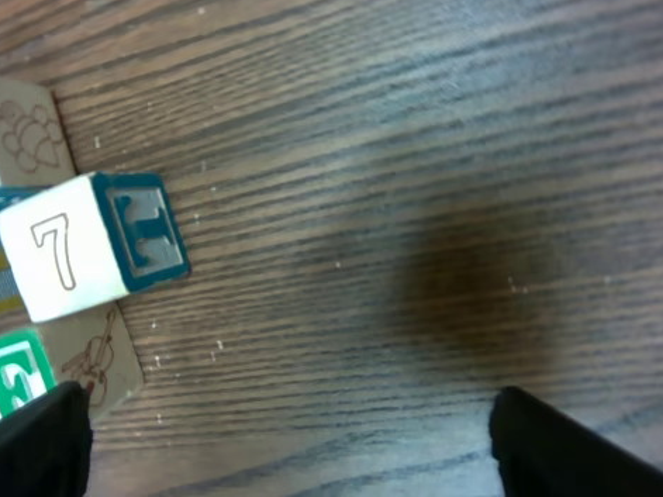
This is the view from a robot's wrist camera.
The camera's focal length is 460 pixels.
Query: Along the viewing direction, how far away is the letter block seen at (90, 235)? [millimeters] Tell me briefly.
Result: The letter block seen at (90, 235) sits 104 mm from the camera.
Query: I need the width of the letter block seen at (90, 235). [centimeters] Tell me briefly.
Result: The breadth of the letter block seen at (90, 235) is about 2.9 cm.
